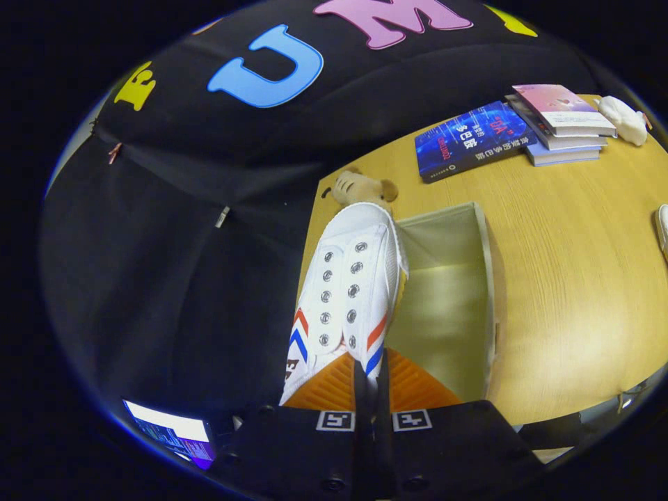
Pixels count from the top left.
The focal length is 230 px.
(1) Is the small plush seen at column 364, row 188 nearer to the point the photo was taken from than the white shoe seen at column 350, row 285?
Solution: no
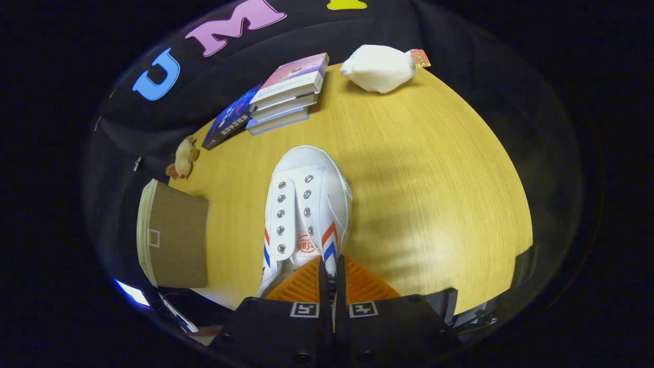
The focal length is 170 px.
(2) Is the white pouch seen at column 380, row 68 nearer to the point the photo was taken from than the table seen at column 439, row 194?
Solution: no
